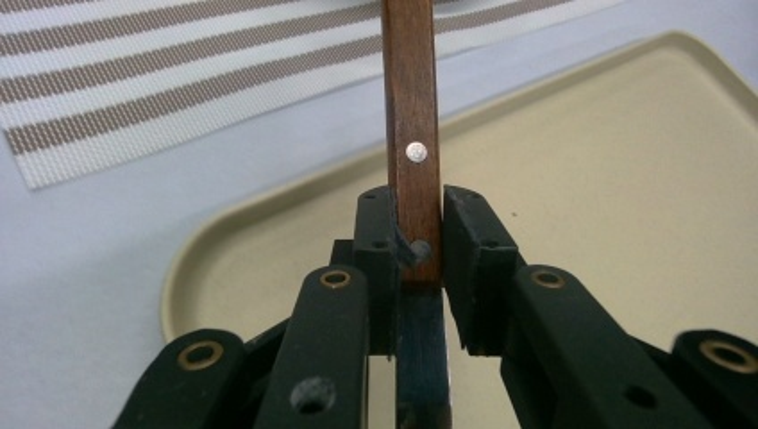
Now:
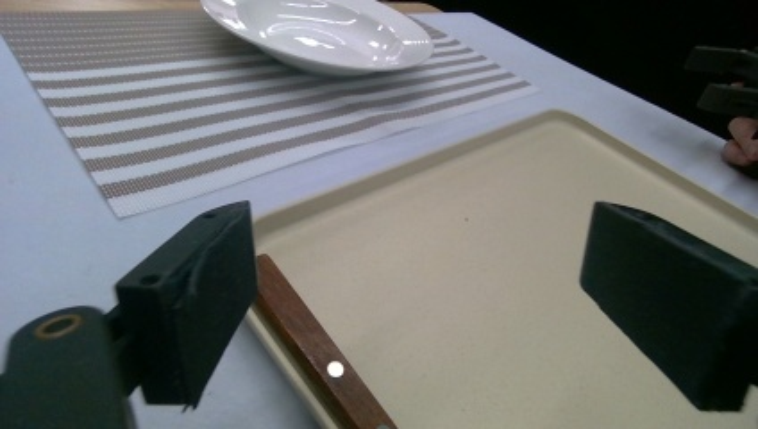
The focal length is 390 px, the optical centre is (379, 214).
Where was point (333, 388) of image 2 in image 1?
out of view
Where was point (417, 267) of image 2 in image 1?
hidden
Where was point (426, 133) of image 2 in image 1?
[487, 56]
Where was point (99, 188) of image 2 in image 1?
[6, 136]
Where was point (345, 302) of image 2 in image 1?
hidden
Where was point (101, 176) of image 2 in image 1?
[8, 112]
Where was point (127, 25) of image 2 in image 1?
out of view
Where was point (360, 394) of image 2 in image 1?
out of view
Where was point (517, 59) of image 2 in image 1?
out of view
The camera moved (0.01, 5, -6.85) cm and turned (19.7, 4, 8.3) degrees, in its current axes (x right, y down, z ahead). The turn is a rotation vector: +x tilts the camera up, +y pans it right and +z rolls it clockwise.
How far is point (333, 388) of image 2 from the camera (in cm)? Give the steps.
Match in image 1: out of view, so can't triangulate
Estimated depth ≈ 13.6 cm
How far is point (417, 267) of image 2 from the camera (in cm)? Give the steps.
Match in image 1: hidden, so can't triangulate
Estimated depth ≈ 20.5 cm
